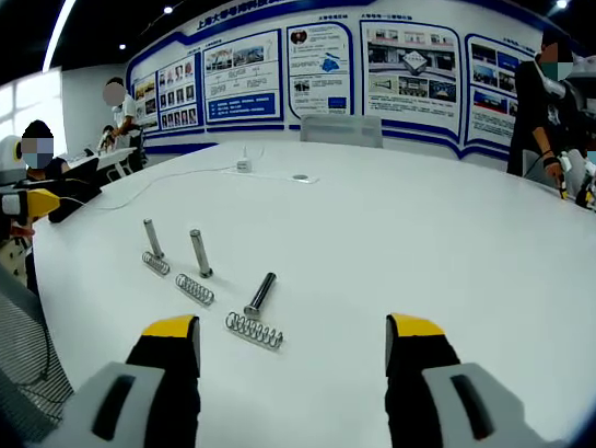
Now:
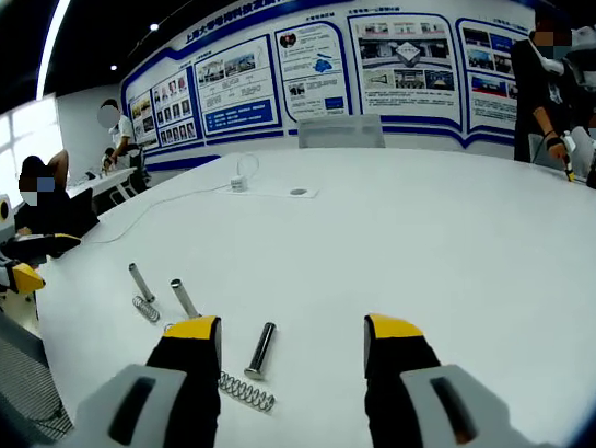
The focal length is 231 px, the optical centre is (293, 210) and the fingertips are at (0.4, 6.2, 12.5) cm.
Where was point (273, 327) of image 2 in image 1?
[274, 277]
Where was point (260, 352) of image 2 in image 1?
[261, 294]
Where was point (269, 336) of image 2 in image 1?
[270, 283]
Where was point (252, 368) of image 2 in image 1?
[252, 306]
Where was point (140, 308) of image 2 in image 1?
[149, 263]
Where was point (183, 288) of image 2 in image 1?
[200, 239]
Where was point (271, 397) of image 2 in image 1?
[280, 336]
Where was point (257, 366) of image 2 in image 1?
[257, 305]
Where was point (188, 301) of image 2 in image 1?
[202, 252]
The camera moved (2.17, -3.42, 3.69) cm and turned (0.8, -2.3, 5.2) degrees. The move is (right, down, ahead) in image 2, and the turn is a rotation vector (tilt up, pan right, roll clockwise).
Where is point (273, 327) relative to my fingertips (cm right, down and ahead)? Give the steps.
Same point in image 1: (274, 277)
Lens distortion: too large to triangulate
Estimated depth ≈ 19.8 cm
Right of the camera ≈ -1.9 cm
Down from the camera ≈ 11.1 cm
Offset = (right, down, depth) - fingertips = (-1.9, 11.1, 19.8) - (0.4, 6.2, 12.5) = (-2.3, 4.9, 7.3) cm
If I closed now, would that point be between the fingertips? no
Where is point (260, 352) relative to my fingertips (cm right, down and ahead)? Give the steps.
Same point in image 1: (261, 294)
Lens distortion: too large to triangulate
Estimated depth ≈ 17.0 cm
Right of the camera ≈ -2.8 cm
Down from the camera ≈ 12.2 cm
Offset = (right, down, depth) - fingertips = (-2.8, 12.2, 17.0) - (0.4, 6.2, 12.5) = (-3.2, 6.0, 4.5) cm
If I closed now, would that point be between the fingertips? no
